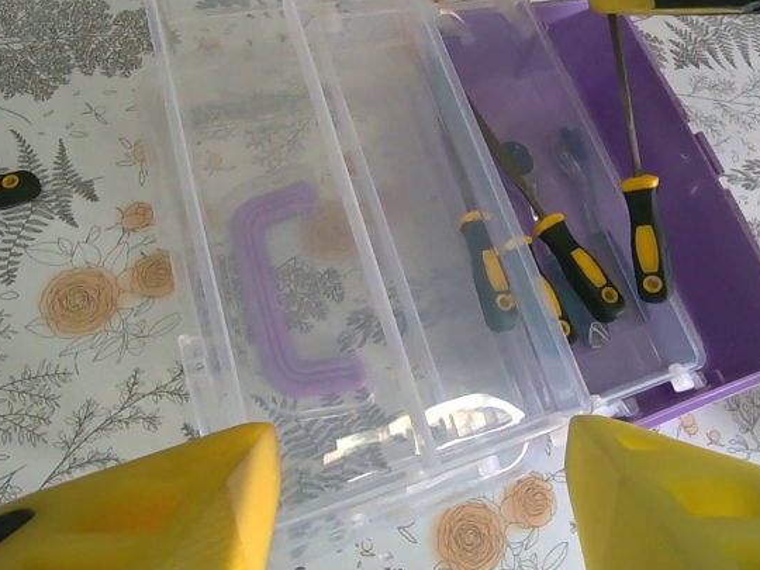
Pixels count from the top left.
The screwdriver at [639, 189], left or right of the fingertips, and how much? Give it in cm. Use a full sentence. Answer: The arm's lateral step to align the jaws with the screwdriver at [639, 189] is 10.2 centimetres to the right.
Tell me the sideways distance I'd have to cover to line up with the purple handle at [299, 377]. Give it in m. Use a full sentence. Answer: The sideways correction needed to align the end effector with the purple handle at [299, 377] is 0.068 metres to the left.
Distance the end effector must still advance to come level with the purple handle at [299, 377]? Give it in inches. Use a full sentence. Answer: Only counting the approach direction, the purple handle at [299, 377] is forward of the fingertip plane by 7.0 inches.
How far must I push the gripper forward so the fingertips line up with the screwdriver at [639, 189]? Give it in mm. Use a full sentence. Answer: The along-axis distance from the fingertips to the screwdriver at [639, 189] works out to 170 millimetres.
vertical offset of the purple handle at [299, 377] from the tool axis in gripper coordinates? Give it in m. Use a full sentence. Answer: The up/down offset of the purple handle at [299, 377] from the tool axis, in the gripper's frame, is 0.131 metres down.
